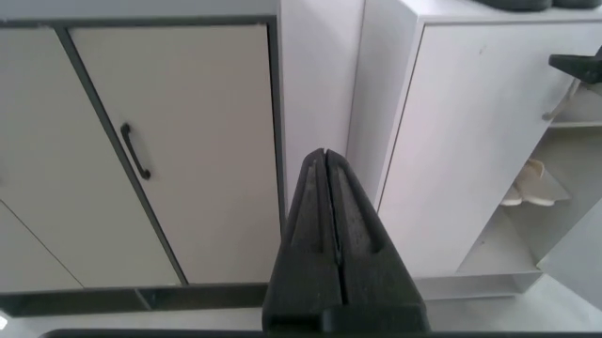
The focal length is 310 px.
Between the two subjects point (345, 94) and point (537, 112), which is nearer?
point (537, 112)

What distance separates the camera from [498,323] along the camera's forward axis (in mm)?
778

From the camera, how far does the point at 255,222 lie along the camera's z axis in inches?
22.06

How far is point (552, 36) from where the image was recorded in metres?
0.364

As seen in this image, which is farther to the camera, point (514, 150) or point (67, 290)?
point (67, 290)

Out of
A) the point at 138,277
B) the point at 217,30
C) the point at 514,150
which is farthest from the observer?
the point at 138,277

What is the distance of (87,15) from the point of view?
1.108 feet

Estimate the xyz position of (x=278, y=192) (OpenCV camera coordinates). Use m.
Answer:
(-0.037, 0.032, 0.518)

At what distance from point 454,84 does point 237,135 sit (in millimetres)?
302

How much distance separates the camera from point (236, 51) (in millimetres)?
363

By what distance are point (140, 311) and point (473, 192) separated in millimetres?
824

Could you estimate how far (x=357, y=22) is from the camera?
0.581 meters

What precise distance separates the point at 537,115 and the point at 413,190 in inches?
8.10

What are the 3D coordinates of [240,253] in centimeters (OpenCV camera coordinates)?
(-12.3, 16.4, 62.5)

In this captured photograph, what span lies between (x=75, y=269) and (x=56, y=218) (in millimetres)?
168

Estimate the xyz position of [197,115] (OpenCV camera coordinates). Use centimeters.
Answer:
(-14.2, -8.0, 41.8)

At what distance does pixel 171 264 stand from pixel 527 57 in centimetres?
70.1

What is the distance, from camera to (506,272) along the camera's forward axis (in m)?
0.730

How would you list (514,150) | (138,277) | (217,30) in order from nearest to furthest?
1. (217,30)
2. (514,150)
3. (138,277)

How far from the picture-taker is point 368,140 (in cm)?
55.9

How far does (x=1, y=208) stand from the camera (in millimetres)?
517

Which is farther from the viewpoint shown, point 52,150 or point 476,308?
point 476,308

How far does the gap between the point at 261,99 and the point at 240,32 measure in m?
0.087
